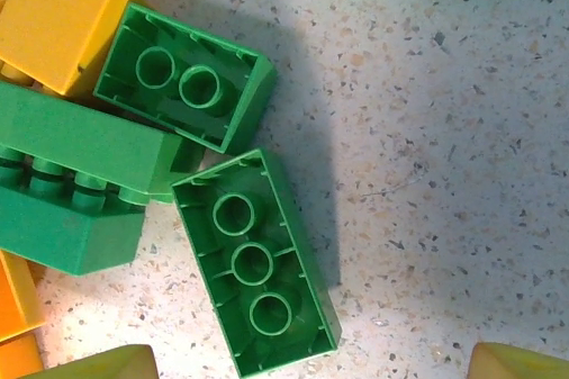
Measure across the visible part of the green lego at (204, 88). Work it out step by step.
True span ~ 5.1 cm
Opposite edges: (110, 51), (262, 112)
Span in the image = sqrt((262 - 110)**2 + (112 - 51)**2) = 164 px
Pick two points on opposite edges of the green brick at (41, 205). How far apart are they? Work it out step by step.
True span ~ 2.6 cm
Opposite edges: (24, 257), (51, 176)
Span in the image = sqrt((51 - 24)**2 + (257 - 176)**2) = 85 px
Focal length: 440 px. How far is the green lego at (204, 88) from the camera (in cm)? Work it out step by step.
Distance = focal length * true span / span in the image = 440 * 5.1 / 164 = 13.7 cm
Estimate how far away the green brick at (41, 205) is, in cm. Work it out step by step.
Distance = focal length * true span / span in the image = 440 * 2.6 / 85 = 13.5 cm
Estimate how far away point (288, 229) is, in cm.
12.7
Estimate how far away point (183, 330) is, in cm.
16.0
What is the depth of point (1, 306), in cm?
14.3
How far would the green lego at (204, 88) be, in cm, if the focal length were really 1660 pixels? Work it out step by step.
Distance = focal length * true span / span in the image = 1660 * 5.1 / 164 = 51.6 cm
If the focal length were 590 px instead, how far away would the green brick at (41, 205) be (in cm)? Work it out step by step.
Distance = focal length * true span / span in the image = 590 * 2.6 / 85 = 18.0 cm
